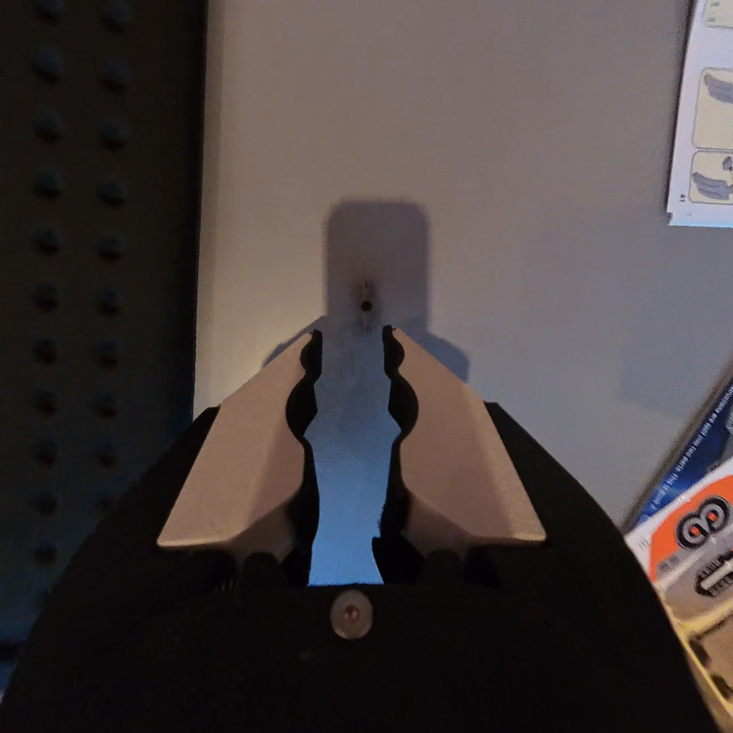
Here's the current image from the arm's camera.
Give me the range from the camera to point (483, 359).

around 7.2in

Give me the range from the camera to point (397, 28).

around 6.4in

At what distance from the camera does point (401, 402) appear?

around 4.1in

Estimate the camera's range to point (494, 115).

around 6.7in

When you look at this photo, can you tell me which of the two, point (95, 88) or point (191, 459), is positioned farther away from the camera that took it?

point (95, 88)

